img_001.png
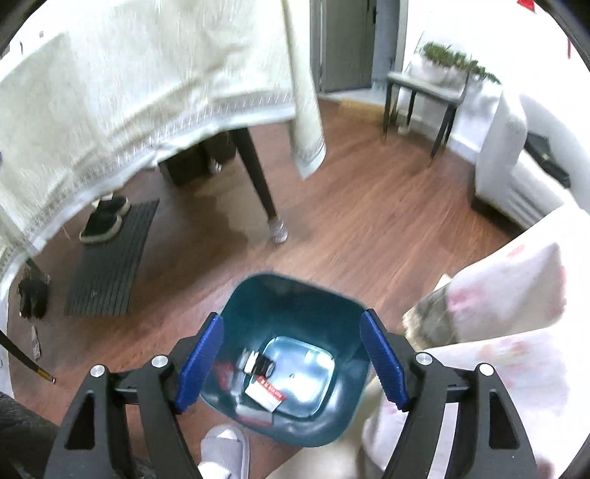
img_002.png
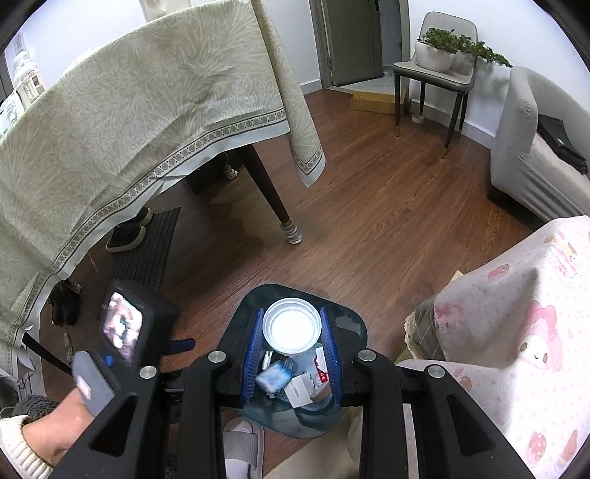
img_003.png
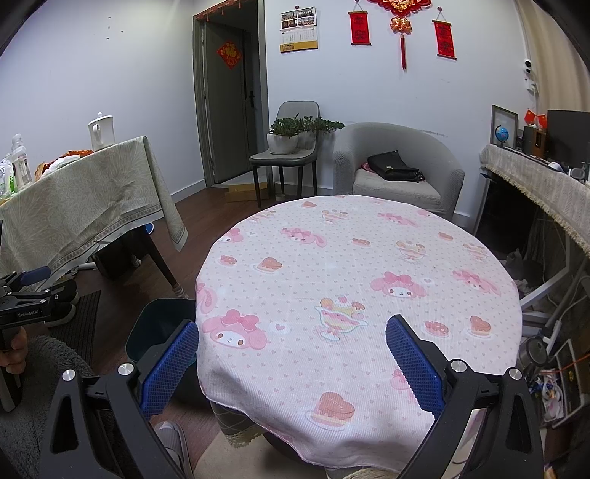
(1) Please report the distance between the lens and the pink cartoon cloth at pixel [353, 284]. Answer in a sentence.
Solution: The pink cartoon cloth at pixel [353, 284] sits about 27.5 cm away.
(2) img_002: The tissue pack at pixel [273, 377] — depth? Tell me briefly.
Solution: 47.4 cm or so.
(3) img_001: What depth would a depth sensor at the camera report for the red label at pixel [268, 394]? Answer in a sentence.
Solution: It's 42.7 cm away.
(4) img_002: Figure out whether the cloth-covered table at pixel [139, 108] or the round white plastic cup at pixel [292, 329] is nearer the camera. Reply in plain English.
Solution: The round white plastic cup, by the look of it.
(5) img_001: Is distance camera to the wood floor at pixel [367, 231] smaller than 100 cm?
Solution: yes
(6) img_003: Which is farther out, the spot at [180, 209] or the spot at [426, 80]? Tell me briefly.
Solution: The spot at [180, 209], I'd say.
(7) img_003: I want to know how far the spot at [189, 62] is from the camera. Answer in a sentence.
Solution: Its depth is about 169.8 cm.
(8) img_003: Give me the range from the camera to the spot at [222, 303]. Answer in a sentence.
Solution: The spot at [222, 303] sits about 25.1 cm away.
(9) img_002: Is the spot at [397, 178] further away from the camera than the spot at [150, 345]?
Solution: yes
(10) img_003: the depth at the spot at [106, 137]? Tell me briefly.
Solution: Somewhere near 49.2 cm.
